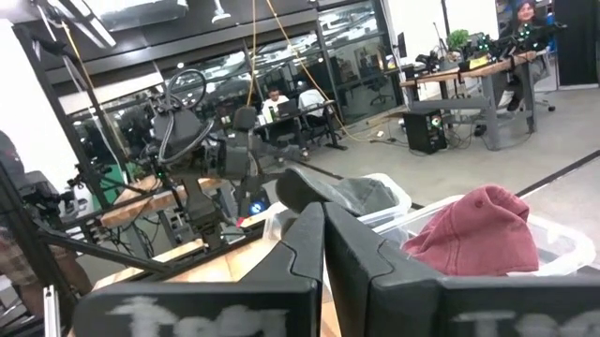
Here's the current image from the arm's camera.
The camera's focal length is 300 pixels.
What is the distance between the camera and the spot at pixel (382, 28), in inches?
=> 195.5 inches.
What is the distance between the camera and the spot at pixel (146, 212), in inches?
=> 64.4 inches.
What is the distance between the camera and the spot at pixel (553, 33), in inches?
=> 129.3 inches.
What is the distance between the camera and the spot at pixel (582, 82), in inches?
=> 147.7 inches.
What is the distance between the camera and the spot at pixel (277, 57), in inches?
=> 183.6 inches.
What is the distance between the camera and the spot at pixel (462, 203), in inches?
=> 12.8 inches.
